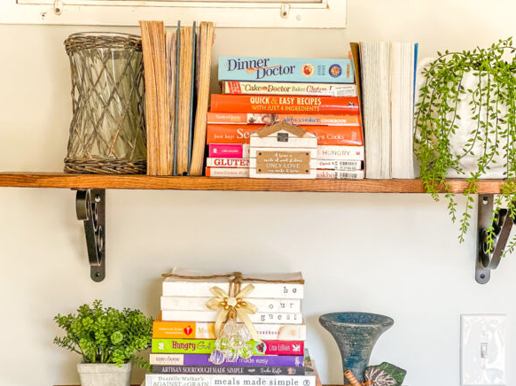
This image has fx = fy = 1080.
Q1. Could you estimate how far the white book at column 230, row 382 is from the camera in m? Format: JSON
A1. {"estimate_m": 1.61}

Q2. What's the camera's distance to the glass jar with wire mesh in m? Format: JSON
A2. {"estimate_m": 1.61}

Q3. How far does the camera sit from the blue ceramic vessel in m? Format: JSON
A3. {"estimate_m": 1.66}

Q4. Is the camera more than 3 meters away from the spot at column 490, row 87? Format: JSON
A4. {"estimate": false}

